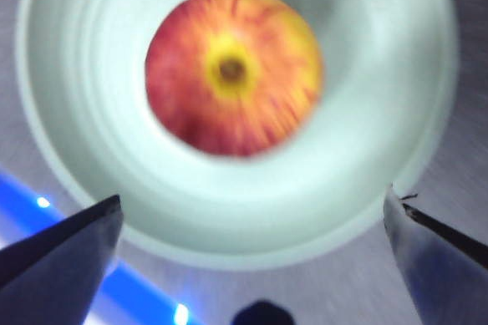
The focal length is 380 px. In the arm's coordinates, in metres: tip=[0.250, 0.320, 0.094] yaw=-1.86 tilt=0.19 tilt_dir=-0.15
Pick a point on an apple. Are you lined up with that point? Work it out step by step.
Apple: pixel (235, 63)
Going straight down, the gripper lands at: (260, 154)
Error right in the image ≈ -0.009 m
Error up in the image ≈ 0.050 m
Image right, in the arm's axes = (cos(yaw), sin(yaw)) = (cos(-1.86), sin(-1.86)) = (-0.285, -0.958)
Image up, in the arm's axes = (-sin(yaw), cos(yaw)) = (0.958, -0.285)
Move = error right × image right + error up × image up = -0.009 × (-0.285, -0.958) + 0.050 × (0.958, -0.285) = (0.050, -0.006) m
New position = tip + move = (0.250, 0.320) + (0.050, -0.006) = (0.300, 0.314) m
Length of the move = √(0.050² + (-0.006)²) = 0.050 m
Lined up (within 0.02 m)? 0.050 ≥ 0.02, so no
